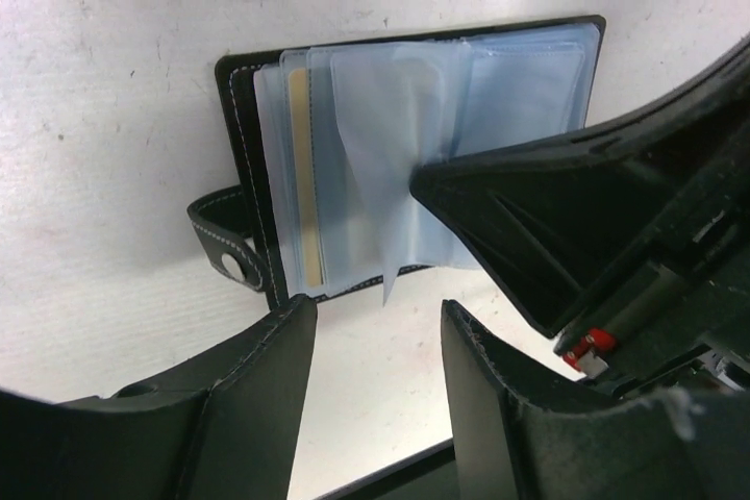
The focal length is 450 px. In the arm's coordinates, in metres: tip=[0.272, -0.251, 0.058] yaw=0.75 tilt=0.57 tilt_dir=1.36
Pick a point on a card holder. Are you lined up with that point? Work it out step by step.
Card holder: pixel (245, 207)
Spot straight below the gripper: (329, 246)
Offset right in the picture ≈ -0.030 m
Offset up in the picture ≈ 0.022 m
Picture right, in the arm's axes = (cos(yaw), sin(yaw)) = (cos(0.75), sin(0.75)) = (0.732, 0.682)
Picture up, in the arm's axes = (-sin(yaw), cos(yaw)) = (-0.682, 0.732)
Move = offset right × picture right + offset up × picture up = -0.030 × (0.732, 0.682) + 0.022 × (-0.682, 0.732) = (-0.037, -0.004) m
Target = tip + move = (0.272, -0.251) + (-0.037, -0.004) = (0.235, -0.255) m
Length of the move = √((-0.037)² + (-0.004)²) = 0.037 m
Lined up (within 0.02 m)? 0.037 ≥ 0.02, so no
